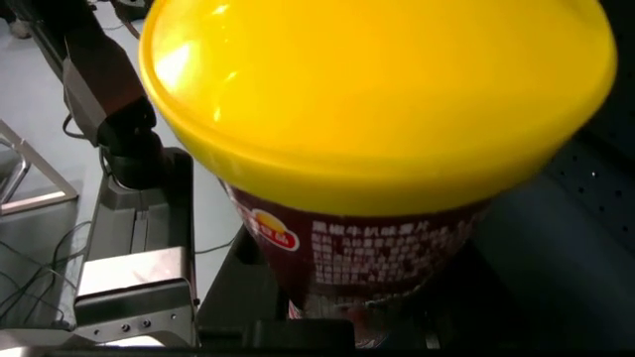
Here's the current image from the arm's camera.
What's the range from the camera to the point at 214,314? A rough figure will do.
It's 7 cm away.
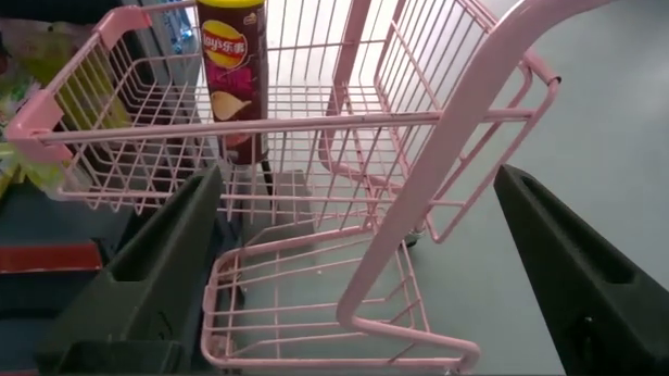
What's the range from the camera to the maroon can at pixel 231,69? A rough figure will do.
It's 37 cm away.
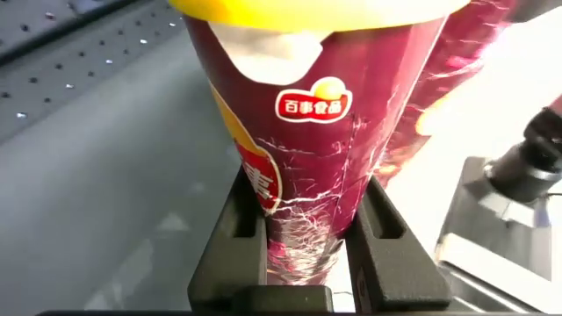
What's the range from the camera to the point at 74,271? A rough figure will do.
It's 21 cm away.
